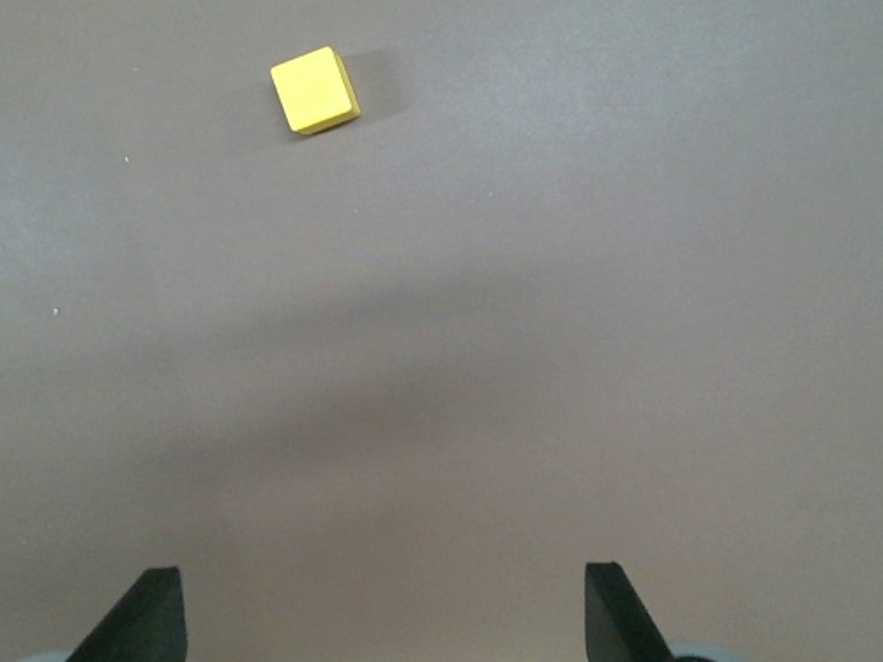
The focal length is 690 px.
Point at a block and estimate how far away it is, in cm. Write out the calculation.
Pixel: (315, 89)
Edge pixels: (301, 54), (328, 127)
Apparent size = √((328 − 301)² + (127 − 54)²) = 78 px
Physical size ≈ 5.6 cm
Distance from the camera = focal length × physical size / apparent size = 690 × 5.6 / 78 = 49.5 cm
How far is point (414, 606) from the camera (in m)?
0.65
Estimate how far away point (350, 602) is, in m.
0.66
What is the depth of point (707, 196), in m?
0.56
